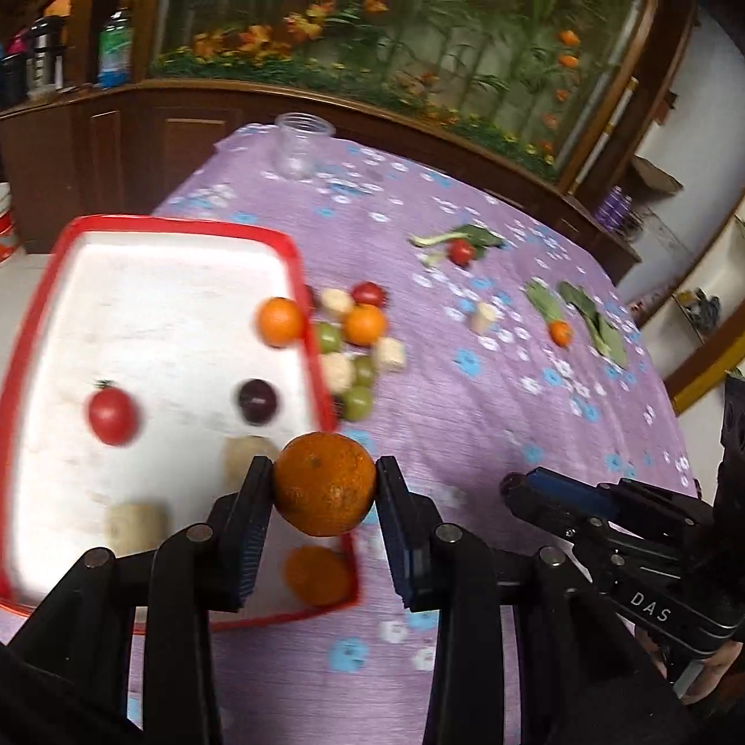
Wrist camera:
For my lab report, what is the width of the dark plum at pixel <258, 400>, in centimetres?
It measures about 2.5 centimetres.
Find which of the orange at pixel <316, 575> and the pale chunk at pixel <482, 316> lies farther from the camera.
The pale chunk is deeper.
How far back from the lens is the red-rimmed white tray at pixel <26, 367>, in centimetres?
17.1 centimetres from the camera.
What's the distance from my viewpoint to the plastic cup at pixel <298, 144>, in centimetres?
Estimated at 39.2 centimetres.
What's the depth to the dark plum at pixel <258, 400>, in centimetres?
21.0 centimetres, roughly.
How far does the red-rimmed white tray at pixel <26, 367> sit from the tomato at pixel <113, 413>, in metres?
0.083 metres or so.
